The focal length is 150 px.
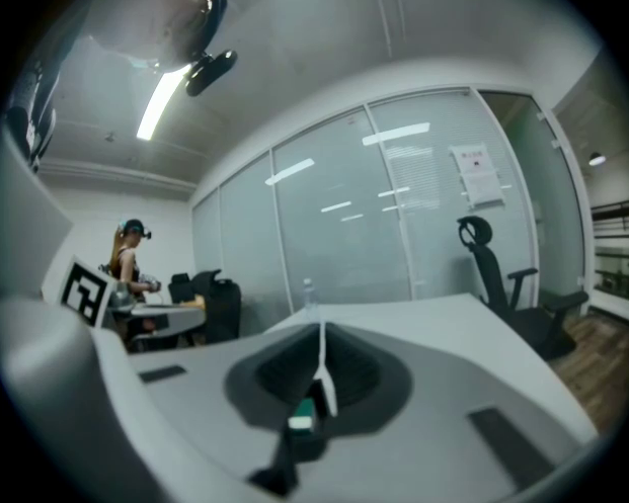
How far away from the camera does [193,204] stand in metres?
2.43

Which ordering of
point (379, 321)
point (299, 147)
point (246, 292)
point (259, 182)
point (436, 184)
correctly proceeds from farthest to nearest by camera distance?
point (246, 292)
point (259, 182)
point (299, 147)
point (436, 184)
point (379, 321)

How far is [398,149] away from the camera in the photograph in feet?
3.06

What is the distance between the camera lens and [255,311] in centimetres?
170.4

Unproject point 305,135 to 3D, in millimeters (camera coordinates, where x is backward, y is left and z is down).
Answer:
(-1309, 103, -1176)

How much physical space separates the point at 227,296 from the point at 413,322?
92.5 cm

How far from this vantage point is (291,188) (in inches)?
55.11

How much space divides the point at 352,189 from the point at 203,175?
284.6 centimetres

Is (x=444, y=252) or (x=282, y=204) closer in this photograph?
(x=444, y=252)

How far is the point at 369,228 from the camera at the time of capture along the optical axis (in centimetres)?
108.2

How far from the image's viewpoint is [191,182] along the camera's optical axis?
259.4 cm

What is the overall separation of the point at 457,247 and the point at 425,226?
0.884ft

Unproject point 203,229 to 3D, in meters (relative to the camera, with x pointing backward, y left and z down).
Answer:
(-2.282, 1.918, -0.380)

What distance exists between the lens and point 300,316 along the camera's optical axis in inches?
33.65

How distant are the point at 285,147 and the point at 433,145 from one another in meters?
1.39

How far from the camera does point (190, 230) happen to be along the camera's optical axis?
2575mm

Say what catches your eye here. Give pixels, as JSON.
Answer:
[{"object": "holder", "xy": [303, 425]}]

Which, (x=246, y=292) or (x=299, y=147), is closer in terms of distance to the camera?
(x=299, y=147)
